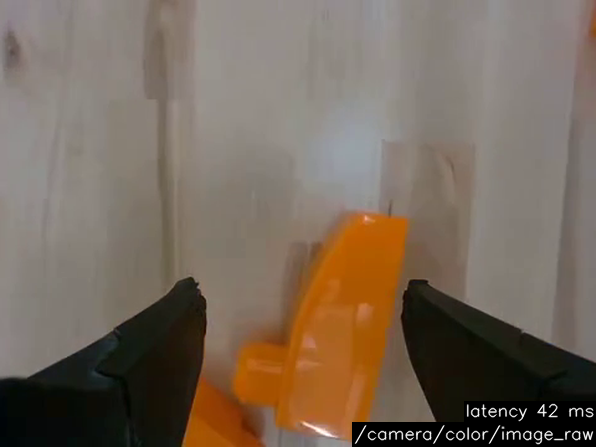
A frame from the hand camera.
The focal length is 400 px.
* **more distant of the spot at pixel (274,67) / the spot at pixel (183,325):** spot at pixel (274,67)
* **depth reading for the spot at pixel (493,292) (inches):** 8
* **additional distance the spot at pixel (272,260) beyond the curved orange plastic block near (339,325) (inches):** 1
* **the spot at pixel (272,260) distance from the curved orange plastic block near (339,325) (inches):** 2
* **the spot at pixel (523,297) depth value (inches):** 8
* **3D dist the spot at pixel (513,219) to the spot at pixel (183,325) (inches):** 7
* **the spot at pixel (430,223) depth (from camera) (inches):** 8
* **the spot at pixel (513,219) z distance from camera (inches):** 8
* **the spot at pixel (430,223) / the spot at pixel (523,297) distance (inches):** 2
